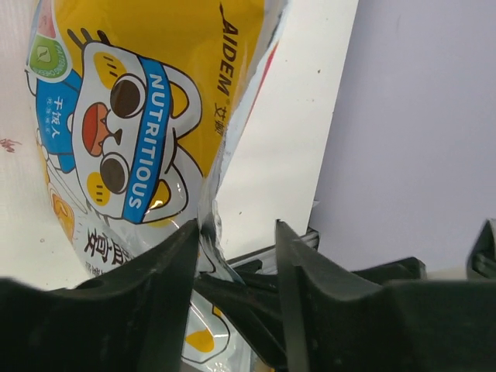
the cartoon animal at pixel (x=111, y=131) lateral side - Left.
the cartoon animal at pixel (x=111, y=131) camera depth - 0.182 meters.
